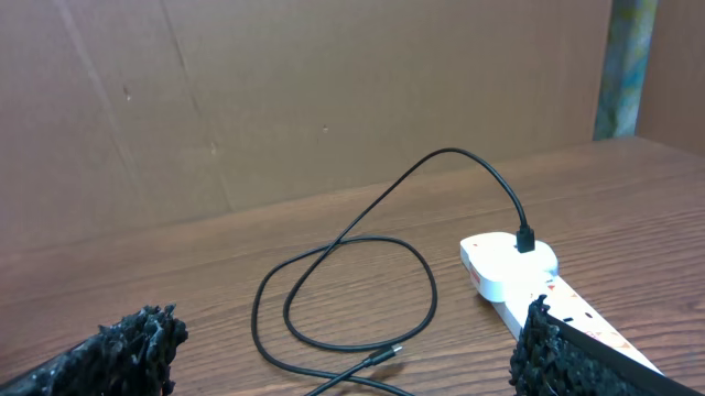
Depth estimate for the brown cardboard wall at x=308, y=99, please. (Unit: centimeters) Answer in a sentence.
The distance between the lens and the brown cardboard wall at x=308, y=99 is 57 cm.
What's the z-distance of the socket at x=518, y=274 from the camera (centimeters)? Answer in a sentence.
The distance between the lens and the socket at x=518, y=274 is 29 cm.
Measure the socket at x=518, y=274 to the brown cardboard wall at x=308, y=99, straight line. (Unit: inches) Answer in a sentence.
The Euclidean distance from the socket at x=518, y=274 to the brown cardboard wall at x=308, y=99 measures 16 in.
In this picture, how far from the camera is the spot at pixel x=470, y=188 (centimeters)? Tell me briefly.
The depth of the spot at pixel x=470, y=188 is 56 cm.
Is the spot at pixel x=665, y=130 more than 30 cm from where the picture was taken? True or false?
True.
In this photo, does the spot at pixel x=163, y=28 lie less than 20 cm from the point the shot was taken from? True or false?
False.
